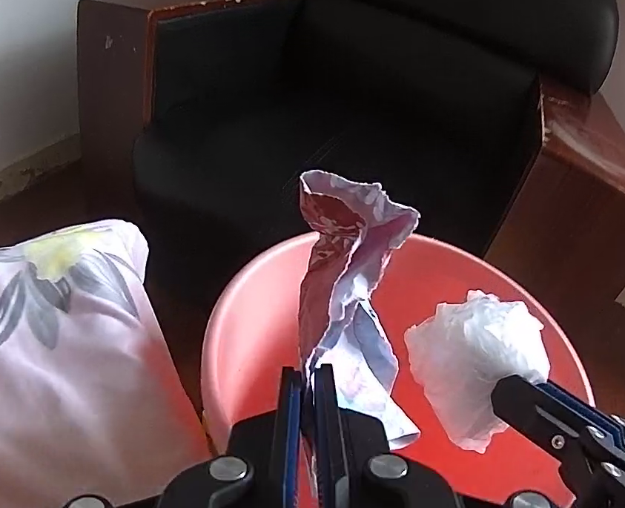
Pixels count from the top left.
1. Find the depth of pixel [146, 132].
approximately 0.687 m
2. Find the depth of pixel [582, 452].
approximately 0.111 m
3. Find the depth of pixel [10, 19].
approximately 0.782 m
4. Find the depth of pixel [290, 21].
approximately 0.912 m
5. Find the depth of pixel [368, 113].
approximately 0.888 m
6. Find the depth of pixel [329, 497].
approximately 0.074 m
